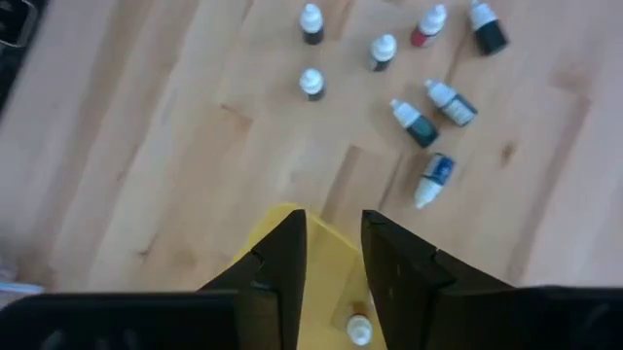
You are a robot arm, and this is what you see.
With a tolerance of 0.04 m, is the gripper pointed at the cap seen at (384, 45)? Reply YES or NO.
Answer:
NO.
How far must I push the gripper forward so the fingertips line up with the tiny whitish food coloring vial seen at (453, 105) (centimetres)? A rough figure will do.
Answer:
Approximately 16 cm.
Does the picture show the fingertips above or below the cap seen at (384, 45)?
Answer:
Below.
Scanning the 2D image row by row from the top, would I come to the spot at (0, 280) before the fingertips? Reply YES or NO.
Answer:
NO.
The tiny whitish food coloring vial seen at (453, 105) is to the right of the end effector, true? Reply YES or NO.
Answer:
YES.
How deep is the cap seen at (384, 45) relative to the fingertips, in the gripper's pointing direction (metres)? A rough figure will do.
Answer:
Approximately 0.16 m.
